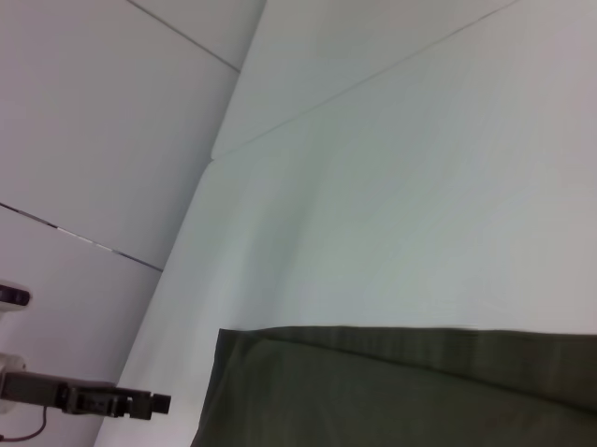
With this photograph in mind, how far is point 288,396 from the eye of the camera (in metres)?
0.460

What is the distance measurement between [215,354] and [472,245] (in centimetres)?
33.2

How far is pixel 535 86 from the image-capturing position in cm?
40.3

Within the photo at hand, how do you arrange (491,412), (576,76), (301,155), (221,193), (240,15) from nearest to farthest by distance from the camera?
1. (491,412)
2. (576,76)
3. (301,155)
4. (221,193)
5. (240,15)

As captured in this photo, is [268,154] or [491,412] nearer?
[491,412]

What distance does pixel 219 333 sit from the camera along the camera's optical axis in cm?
63.1

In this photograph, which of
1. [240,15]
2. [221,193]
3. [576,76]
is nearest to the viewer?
[576,76]

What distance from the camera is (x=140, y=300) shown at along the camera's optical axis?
3.269 ft

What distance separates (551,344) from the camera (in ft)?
0.975

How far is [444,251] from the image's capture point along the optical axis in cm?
40.6

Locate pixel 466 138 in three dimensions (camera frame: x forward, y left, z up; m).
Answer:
(0.441, -0.130, 0.066)

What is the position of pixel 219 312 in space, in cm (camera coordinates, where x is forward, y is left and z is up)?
(68.6, 9.5, -10.8)

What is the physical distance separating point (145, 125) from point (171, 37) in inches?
6.79

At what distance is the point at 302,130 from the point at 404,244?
0.311m

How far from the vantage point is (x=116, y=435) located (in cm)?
80.0

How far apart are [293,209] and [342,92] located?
153mm

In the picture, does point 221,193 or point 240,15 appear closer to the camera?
point 221,193

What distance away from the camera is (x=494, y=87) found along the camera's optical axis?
0.440 metres

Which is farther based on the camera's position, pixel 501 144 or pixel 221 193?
pixel 221 193

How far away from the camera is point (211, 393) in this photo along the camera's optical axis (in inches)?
22.74

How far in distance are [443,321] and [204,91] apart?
2.657 feet

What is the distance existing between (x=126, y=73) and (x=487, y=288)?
32.37 inches

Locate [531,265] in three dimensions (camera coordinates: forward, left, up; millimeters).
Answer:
(340, -139, -25)
